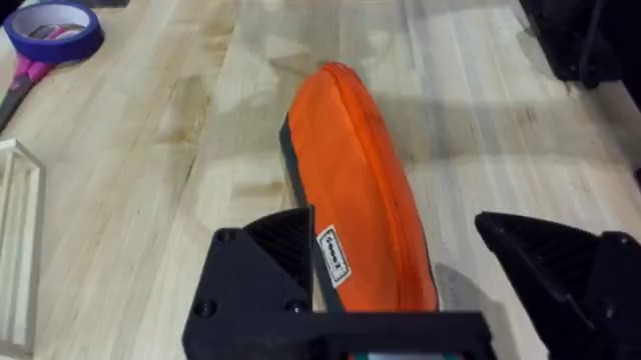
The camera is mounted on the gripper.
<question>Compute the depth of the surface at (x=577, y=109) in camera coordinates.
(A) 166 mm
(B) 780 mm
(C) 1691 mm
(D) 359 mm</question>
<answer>D</answer>
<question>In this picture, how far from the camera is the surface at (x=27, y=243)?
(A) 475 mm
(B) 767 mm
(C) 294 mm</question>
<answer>C</answer>
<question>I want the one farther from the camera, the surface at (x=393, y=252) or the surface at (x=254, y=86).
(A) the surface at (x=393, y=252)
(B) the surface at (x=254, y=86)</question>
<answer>B</answer>
